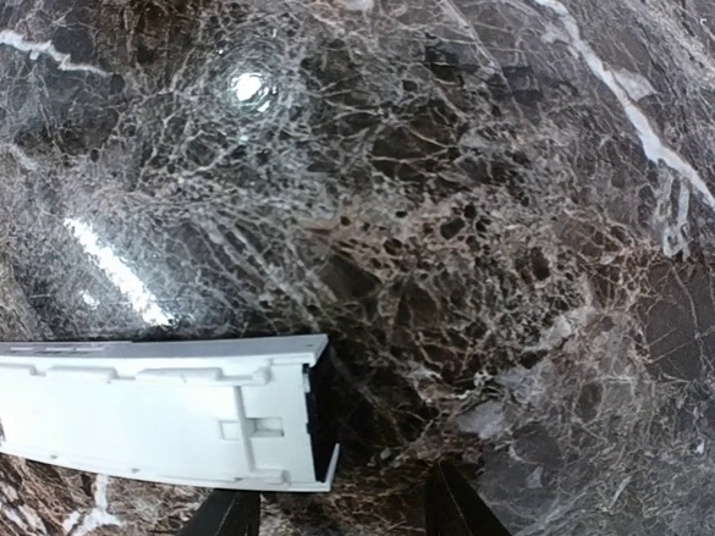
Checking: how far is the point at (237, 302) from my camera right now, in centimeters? approximately 9.6cm
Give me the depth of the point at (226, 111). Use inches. approximately 3.7in
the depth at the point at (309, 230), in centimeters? approximately 9.4cm
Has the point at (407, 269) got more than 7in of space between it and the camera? no
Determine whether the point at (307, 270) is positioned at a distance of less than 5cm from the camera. no
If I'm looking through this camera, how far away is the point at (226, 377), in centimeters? approximately 7.1cm
